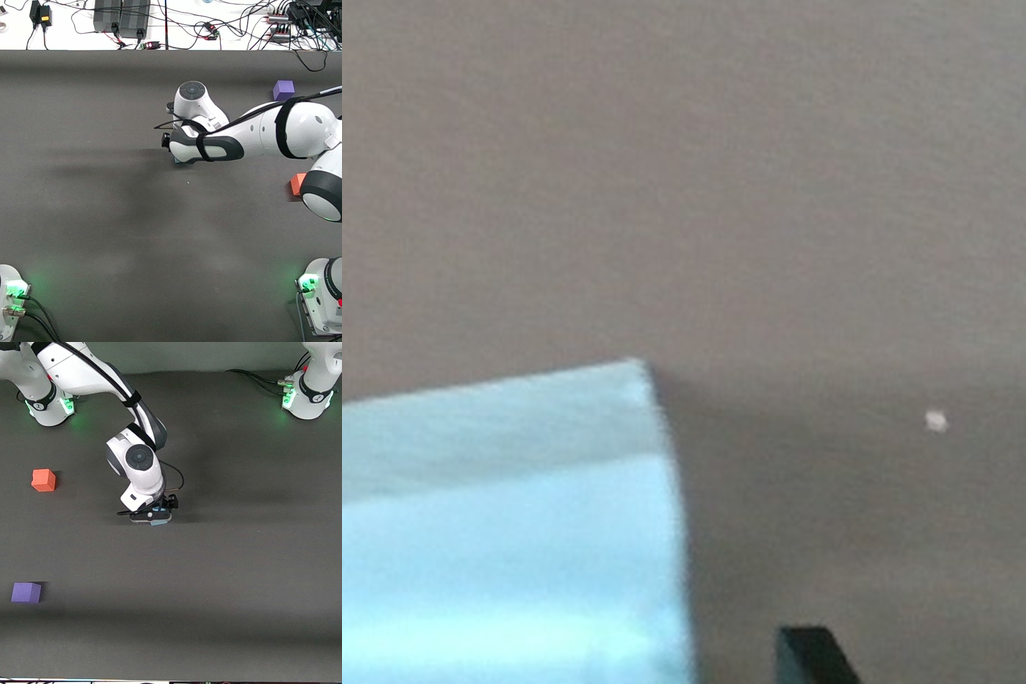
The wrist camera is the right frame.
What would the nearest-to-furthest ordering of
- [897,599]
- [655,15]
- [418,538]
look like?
1. [418,538]
2. [655,15]
3. [897,599]

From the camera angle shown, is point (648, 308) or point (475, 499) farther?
point (648, 308)

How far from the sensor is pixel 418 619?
12.8 cm

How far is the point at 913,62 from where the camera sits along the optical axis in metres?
0.184

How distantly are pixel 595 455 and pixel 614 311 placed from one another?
5.3 centimetres

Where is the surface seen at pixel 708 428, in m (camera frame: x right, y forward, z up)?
(0.004, 0.190, -0.015)

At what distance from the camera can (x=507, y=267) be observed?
0.592 ft

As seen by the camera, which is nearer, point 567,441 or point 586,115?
point 567,441

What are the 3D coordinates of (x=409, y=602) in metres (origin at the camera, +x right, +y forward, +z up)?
(-0.033, 0.128, -0.032)

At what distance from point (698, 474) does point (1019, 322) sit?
60 mm

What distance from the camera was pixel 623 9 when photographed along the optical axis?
6.93 inches

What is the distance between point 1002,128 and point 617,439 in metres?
0.091

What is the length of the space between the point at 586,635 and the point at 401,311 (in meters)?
0.072

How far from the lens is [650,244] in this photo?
18.3 centimetres

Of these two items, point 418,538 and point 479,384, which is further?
point 479,384

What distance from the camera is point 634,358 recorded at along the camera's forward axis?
0.610 feet

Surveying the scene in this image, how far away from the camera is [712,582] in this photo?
194 millimetres

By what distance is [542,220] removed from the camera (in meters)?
0.180

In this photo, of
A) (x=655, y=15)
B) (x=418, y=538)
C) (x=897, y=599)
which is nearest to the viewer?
(x=418, y=538)

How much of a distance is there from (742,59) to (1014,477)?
0.086 m

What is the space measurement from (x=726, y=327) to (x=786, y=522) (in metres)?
0.036

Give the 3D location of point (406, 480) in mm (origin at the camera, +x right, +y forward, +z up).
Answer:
(-35, 133, -18)

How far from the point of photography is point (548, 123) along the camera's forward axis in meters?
0.177
